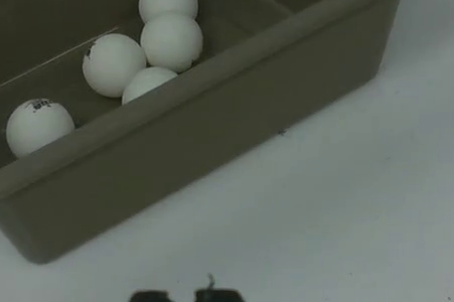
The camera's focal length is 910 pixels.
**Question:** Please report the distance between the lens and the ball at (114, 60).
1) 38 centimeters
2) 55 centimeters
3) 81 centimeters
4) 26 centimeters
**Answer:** 2) 55 centimeters

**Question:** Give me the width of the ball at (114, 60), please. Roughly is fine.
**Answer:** 3 centimeters

